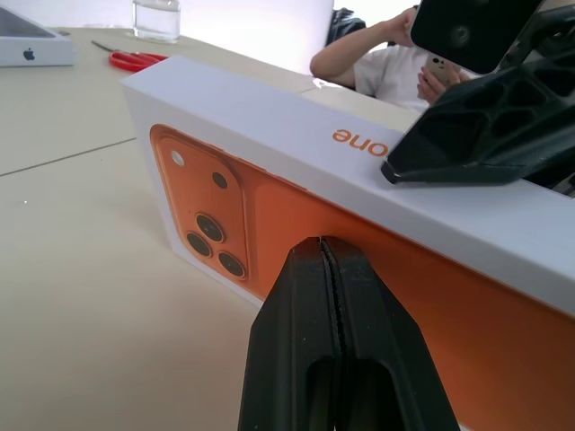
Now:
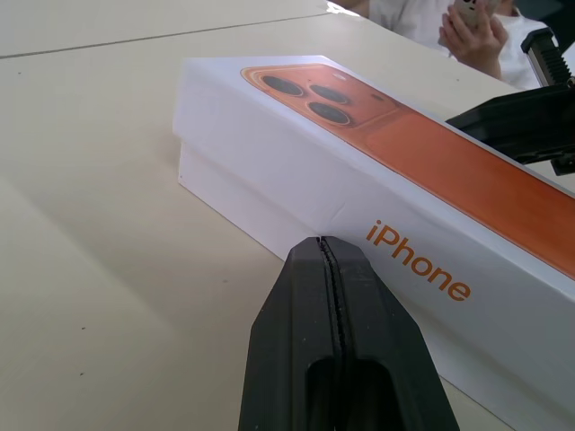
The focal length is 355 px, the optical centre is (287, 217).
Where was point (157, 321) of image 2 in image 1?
[210, 282]
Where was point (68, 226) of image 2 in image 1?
[156, 237]
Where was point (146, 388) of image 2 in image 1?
[208, 310]
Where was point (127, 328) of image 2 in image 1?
[194, 284]
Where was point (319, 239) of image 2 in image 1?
on the gripper
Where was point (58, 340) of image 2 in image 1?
[161, 289]
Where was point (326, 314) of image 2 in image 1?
on the gripper
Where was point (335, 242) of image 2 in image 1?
on the gripper
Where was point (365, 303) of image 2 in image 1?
on the gripper
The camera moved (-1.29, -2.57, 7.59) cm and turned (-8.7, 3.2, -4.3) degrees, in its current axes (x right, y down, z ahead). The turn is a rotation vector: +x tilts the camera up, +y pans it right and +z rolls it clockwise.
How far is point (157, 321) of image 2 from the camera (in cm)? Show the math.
Same point in image 1: (210, 282)
Lens distortion: small
With the camera's turn undone = (210, 282) rotated by (8.7, -3.2, 4.3) degrees = (188, 221)
Shift in y = 221 - 321 = -100 px
Pixels from centre = 221 - 217 = 4 px
Depth = (focal length * move down - pixels from centre * move ahead) / shift = (355 * (-2.57) - 4 * 7.59) / (-100) = (-912.35 - 30.36) / (-100) = -942.71 / (-100) = 9.4 cm
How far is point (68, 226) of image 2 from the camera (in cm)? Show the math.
Same point in image 1: (156, 237)
Lens distortion: small
With the camera's turn undone = (156, 237) rotated by (8.7, -3.2, 4.3) degrees = (133, 172)
Shift in x = 133 - 68 = 65 px
Pixels from centre = 133 - 287 = -154 px
Depth = (focal length * move right - pixels from centre * move ahead) / shift = (355 * (-1.29) - (-154) * 7.59) / 65 = (-457.95 - (-1168.86)) / 65 = 710.91 / 65 = 10.9 cm
